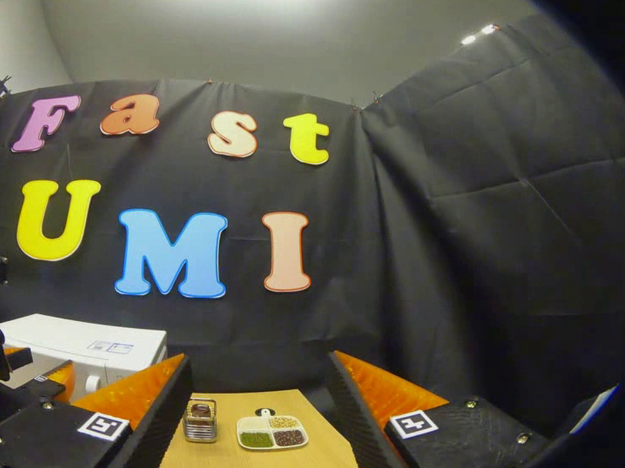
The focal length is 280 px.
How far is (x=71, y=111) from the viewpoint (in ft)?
2.08

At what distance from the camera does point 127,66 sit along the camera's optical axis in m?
1.46

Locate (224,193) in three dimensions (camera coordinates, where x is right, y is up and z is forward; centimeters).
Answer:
(-28.5, 15.3, 84.9)

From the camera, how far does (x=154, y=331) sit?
56.8 cm

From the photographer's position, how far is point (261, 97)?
1.02 meters

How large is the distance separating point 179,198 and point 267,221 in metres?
0.30

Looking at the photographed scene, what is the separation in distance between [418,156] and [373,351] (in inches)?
31.59

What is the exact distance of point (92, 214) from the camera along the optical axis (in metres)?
0.64

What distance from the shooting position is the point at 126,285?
65.5 cm

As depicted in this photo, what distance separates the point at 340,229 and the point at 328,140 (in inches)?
17.21

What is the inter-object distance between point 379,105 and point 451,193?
62.9 cm

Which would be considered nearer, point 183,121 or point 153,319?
point 153,319

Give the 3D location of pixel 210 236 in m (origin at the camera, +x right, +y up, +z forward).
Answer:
(-0.316, -0.009, 0.799)

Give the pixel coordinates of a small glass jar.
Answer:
[200, 421]

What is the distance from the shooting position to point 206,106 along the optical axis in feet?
2.94

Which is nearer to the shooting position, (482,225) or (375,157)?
(482,225)

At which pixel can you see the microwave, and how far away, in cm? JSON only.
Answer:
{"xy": [96, 349], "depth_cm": 36.2}

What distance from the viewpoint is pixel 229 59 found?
167.5cm

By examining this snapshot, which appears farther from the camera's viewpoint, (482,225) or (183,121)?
(183,121)
